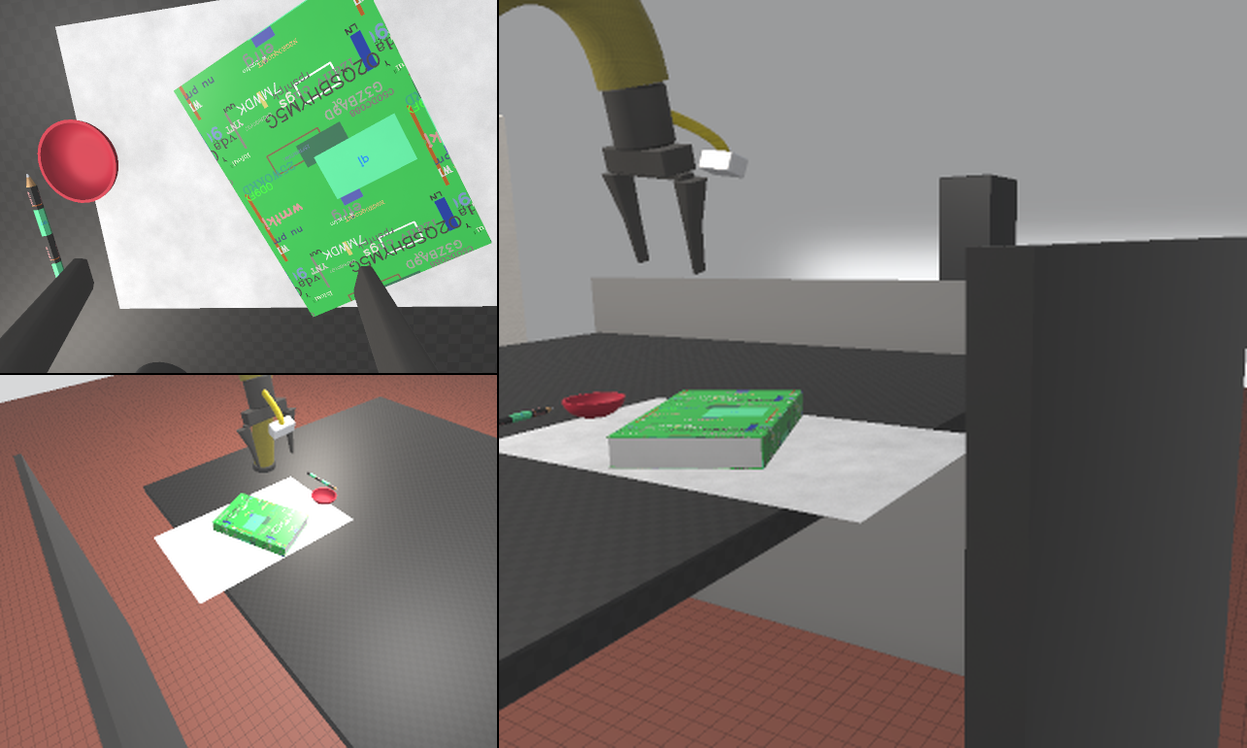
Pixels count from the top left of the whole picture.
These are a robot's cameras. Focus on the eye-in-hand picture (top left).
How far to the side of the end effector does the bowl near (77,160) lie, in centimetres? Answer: It comes to 17.1 centimetres left.
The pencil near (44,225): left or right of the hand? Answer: Left.
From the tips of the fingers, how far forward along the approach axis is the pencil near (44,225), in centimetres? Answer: 19.7 centimetres along the approach axis.
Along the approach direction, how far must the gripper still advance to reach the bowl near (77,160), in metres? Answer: Roughly 0.215 metres.
